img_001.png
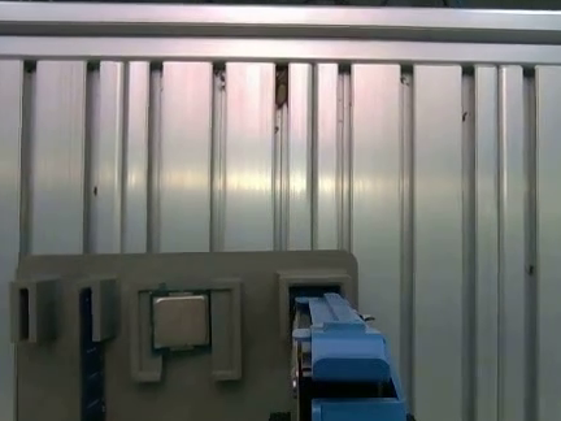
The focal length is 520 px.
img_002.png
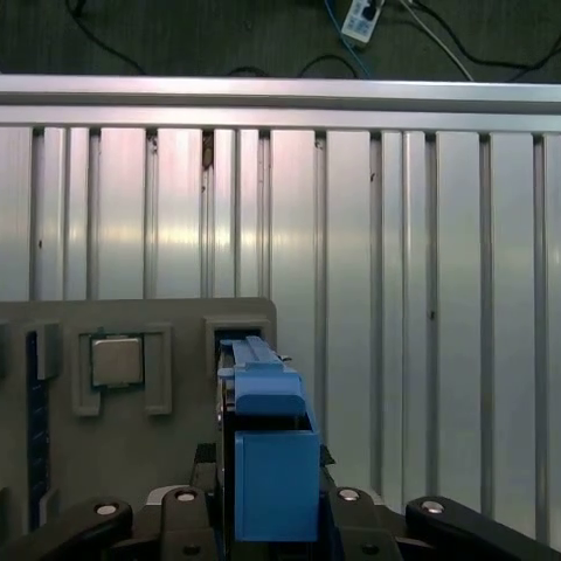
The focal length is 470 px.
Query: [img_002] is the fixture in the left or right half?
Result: Left.
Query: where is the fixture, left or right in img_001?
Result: Left.
